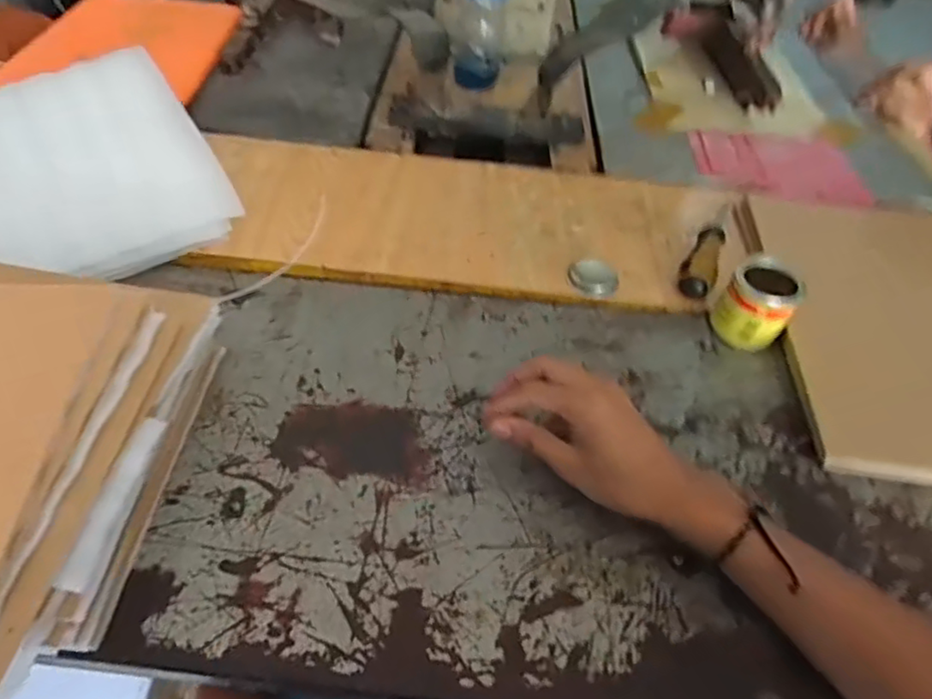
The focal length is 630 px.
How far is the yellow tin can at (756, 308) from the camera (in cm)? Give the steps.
Edges: (782, 265), (729, 347)
True span across the line of sight ~ 8.5 cm
Span in the image = sqrt((782 - 729)**2 + (347 - 265)**2) = 98 px
Depth = focal length * true span / span in the image = 630 * 8.5 / 98 = 54.6 cm
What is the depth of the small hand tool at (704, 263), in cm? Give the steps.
Edges: (709, 225), (692, 300)
True span across the line of sight ~ 7.3 cm
Span in the image = sqrt((709 - 692)**2 + (300 - 225)**2) = 77 px
Depth = focal length * true span / span in the image = 630 * 7.3 / 77 = 59.7 cm
